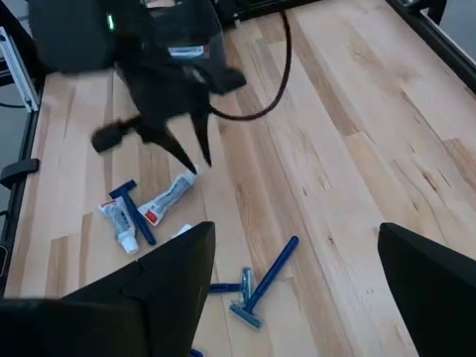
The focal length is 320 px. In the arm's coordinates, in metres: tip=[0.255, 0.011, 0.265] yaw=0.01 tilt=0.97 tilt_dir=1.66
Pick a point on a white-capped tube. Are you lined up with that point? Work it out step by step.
White-capped tube: pixel (113, 209)
Going straight down, the gripper lands at: (308, 349)
Error right in the image ≈ -0.259 m
Error up in the image ≈ 0.176 m
Image right, in the arm's axes = (cos(yaw), sin(yaw)) = (cos(0.01), sin(0.01)) = (1.000, 0.010)
Image up, in the arm's axes = (-sin(yaw), cos(yaw)) = (-0.010, 1.000)
Move = error right * image right + error up * image up = -0.259 * (1.000, 0.010) + 0.176 * (-0.010, 1.000) = (-0.261, 0.173) m
Target = tip + move = (0.255, 0.011) + (-0.261, 0.173) = (-0.006, 0.184) m
Length of the move = sqrt((-0.261)^2 + 0.173^2) = 0.313 m
Lined up (within 0.02 m)? 0.313 >= 0.02, so no
